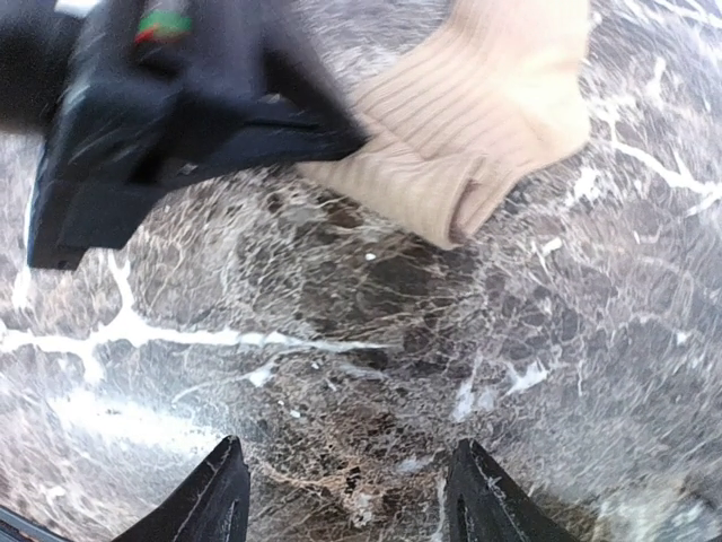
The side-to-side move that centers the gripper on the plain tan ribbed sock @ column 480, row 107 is 5.4 cm to the right.
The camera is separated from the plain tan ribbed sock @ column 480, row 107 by 14.9 cm.
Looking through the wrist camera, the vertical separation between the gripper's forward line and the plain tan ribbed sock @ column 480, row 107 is 8.6 cm up.
